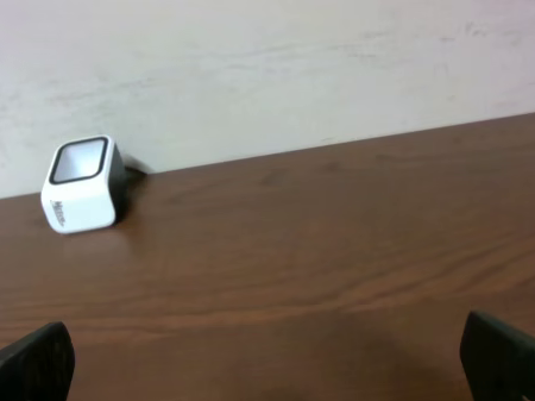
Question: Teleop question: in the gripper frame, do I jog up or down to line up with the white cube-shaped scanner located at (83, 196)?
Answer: down

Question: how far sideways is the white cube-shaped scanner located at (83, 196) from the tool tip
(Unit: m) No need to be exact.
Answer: 0.21 metres to the left

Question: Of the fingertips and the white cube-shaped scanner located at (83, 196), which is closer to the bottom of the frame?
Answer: the fingertips

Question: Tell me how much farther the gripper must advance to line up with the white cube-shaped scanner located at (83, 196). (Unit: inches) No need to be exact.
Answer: 14 inches

